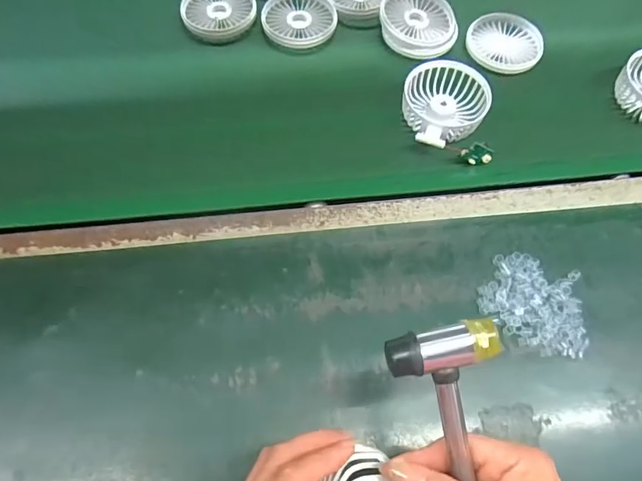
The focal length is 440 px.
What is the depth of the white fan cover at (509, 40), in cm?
51.5
